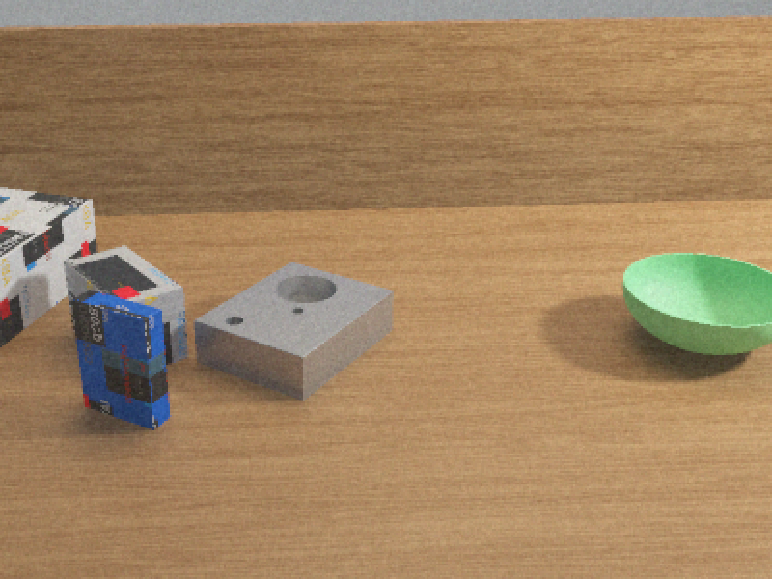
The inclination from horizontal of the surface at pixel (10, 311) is 90°.
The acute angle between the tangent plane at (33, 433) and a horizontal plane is 0°.
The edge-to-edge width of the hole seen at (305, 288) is 0.053 m.
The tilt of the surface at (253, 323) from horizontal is 0°.
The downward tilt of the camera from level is 26°.
